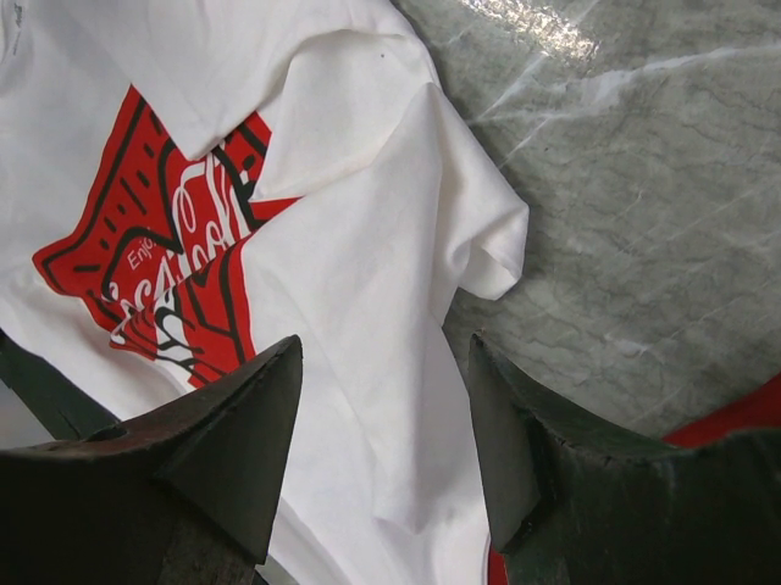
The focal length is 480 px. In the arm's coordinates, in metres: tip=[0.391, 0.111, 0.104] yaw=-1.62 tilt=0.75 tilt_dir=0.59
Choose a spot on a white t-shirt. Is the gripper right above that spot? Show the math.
White t-shirt: pixel (294, 183)
Where the gripper would land: (479, 284)
Offset right in the picture ~ -0.107 m
Offset up in the picture ~ 0.041 m
Picture right, in the arm's axes = (cos(yaw), sin(yaw)) = (cos(-1.62), sin(-1.62)) = (-0.049, -0.999)
Picture up, in the arm's axes = (-sin(yaw), cos(yaw)) = (0.999, -0.049)
Move = offset right * picture right + offset up * picture up = -0.107 * (-0.049, -0.999) + 0.041 * (0.999, -0.049) = (0.046, 0.105) m
Target = tip + move = (0.391, 0.111) + (0.046, 0.105) = (0.437, 0.216) m
Length of the move = sqrt(0.046**2 + 0.105**2) = 0.115 m
Lined up (within 0.02 m)? 0.115 >= 0.02, so no
